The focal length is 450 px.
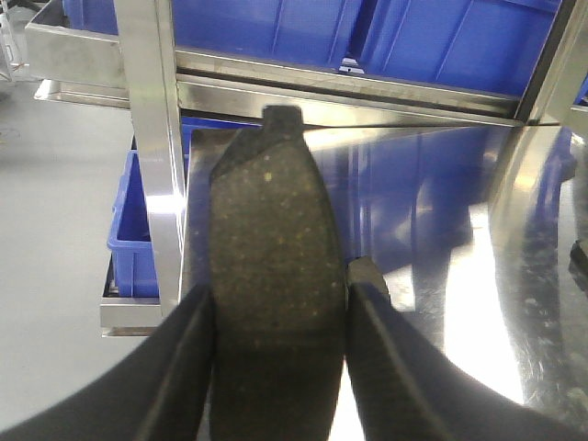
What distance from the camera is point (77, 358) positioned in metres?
1.25

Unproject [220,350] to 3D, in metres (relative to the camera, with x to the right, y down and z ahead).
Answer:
(-0.015, 0.035, 0.108)

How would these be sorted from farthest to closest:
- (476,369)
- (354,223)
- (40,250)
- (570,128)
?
(40,250)
(570,128)
(354,223)
(476,369)

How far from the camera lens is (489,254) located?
1.573ft

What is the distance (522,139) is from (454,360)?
463mm

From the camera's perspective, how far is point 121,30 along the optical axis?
564 millimetres

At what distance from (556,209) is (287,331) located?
55.6 cm

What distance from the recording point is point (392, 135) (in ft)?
2.24

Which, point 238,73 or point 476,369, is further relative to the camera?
point 238,73

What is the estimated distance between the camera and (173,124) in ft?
2.13

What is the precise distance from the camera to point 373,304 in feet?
0.34

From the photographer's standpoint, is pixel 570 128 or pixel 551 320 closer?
pixel 551 320

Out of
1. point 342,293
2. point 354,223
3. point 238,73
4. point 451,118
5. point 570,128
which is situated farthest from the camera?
point 570,128

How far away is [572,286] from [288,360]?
44.8 centimetres

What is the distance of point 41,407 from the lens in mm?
1119

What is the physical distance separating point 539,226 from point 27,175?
1.98 metres

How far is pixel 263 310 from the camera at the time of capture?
0.10 m

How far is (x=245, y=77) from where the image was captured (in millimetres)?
689

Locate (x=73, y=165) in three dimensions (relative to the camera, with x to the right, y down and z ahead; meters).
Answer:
(-0.917, -0.160, 2.007)

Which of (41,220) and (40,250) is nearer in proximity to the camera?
(40,250)

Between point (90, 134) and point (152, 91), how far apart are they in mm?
1788

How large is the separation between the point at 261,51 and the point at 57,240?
4.008ft

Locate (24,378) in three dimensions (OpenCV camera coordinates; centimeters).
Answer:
(-67.7, 46.3, 120.4)
